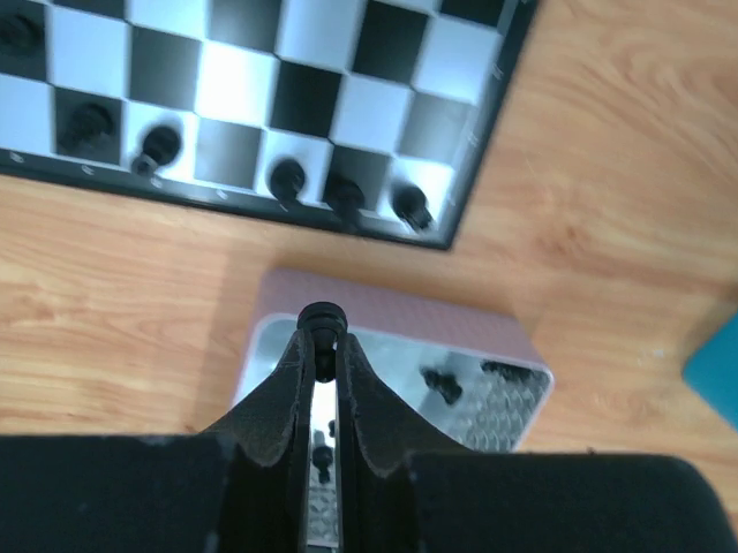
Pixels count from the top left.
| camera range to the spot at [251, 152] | 0.23 m |
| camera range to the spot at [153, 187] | 0.24 m |
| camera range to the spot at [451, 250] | 0.30 m |
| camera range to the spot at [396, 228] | 0.27 m |
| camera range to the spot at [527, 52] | 0.25 m |
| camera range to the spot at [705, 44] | 0.26 m |
